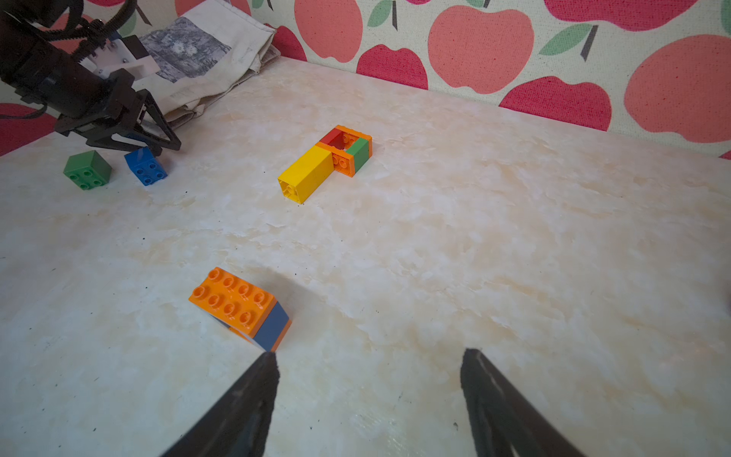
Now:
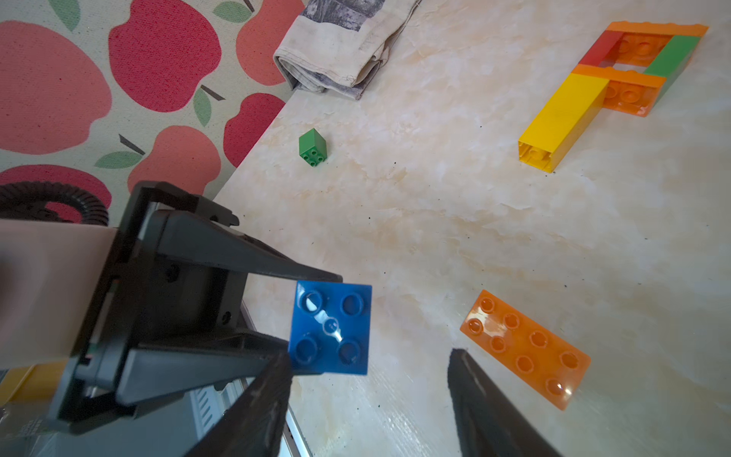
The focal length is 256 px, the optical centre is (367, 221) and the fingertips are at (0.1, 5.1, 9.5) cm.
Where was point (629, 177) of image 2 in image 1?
[340, 208]
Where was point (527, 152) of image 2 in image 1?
[286, 189]
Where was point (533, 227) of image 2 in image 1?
[283, 238]
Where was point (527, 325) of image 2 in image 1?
[241, 284]
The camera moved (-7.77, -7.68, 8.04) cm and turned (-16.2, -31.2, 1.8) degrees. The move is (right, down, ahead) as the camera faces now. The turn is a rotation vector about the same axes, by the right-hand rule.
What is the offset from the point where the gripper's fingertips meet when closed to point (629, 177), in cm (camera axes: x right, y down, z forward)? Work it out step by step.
In image 1: (340, 208)
Lens distortion: small
Without the rotation = (340, 208) rotated by (16.2, 31.2, -1.8) degrees = (490, 123)
Parallax in x = 490 - 629 = -139 px
Pixels from centre = 490 - 367 = 123 px
Depth = (focal length · move right - pixels from centre · move ahead) / parallax = (256 · (-7.77) - 123 · 8.04) / (-139) = (-1989.12 - 988.92) / (-139) = -2978.04 / (-139) = 21.4 cm
Right of the camera ≈ 22.0 cm
Down from the camera ≈ -3.4 cm
Offset = (right, down, depth) - fingertips = (22.0, -3.4, 21.4) - (0.1, 5.1, 9.5) = (21.9, -8.5, 11.9) cm
Would closing now pinch that exact spot? no
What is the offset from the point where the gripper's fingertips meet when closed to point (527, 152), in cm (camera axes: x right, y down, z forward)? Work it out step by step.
In image 1: (286, 189)
Lens distortion: small
Without the rotation = (286, 189) rotated by (16.2, 31.2, -1.8) degrees = (427, 111)
Parallax in x = 427 - 527 = -100 px
Pixels from centre = 427 - 367 = 60 px
Depth = (focal length · move right - pixels from centre · move ahead) / parallax = (256 · (-7.77) - 60 · 8.04) / (-100) = (-1989.12 - 482.4) / (-100) = -2471.52 / (-100) = 24.7 cm
Right of the camera ≈ 15.5 cm
Down from the camera ≈ -6.1 cm
Offset = (right, down, depth) - fingertips = (15.5, -6.1, 24.7) - (0.1, 5.1, 9.5) = (15.4, -11.2, 15.2) cm
Would closing now pinch that exact spot? no
